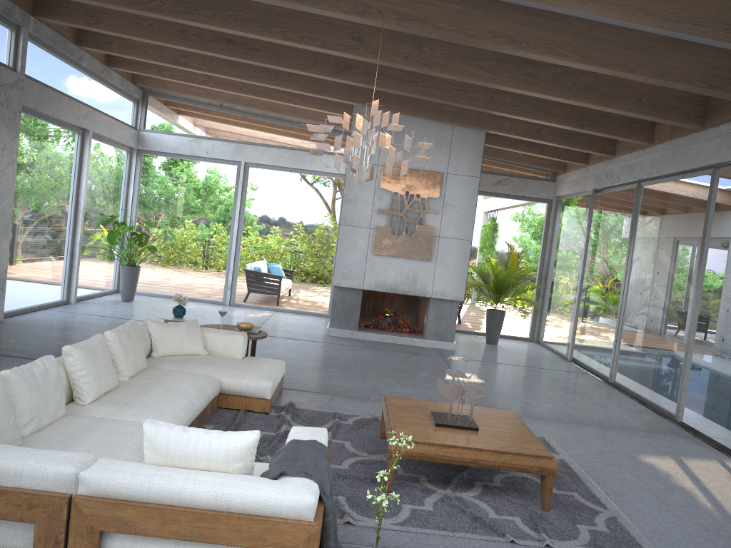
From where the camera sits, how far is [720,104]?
21.0 feet

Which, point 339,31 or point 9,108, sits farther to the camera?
point 9,108

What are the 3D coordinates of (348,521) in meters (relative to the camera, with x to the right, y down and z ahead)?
(-0.10, 1.36, 3.48)

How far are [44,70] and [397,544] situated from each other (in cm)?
779

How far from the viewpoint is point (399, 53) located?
6.61 metres

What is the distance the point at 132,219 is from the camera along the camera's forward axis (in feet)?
38.5

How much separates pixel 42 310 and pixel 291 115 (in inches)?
202

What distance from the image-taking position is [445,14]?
5.44 metres

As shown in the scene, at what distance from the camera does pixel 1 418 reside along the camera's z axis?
3004 millimetres

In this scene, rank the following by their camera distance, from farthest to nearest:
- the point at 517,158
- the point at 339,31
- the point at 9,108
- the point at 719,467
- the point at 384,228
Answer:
the point at 517,158, the point at 384,228, the point at 9,108, the point at 339,31, the point at 719,467

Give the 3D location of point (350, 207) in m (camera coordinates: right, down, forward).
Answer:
(-0.22, -1.01, 9.65)

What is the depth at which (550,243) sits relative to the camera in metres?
11.8

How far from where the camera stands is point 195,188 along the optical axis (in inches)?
463

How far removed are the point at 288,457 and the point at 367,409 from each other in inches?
118

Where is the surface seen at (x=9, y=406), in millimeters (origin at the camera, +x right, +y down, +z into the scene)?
(-1757, 654, 3126)

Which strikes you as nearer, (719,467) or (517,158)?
(719,467)

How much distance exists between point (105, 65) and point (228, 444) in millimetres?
8985

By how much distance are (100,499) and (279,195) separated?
959cm

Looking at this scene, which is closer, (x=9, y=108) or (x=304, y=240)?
(x=9, y=108)

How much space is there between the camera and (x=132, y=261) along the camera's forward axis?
10.8 m

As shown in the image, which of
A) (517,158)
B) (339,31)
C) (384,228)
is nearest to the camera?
(339,31)

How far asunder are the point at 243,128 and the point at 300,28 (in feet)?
17.5

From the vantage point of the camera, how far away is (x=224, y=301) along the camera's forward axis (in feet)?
38.8
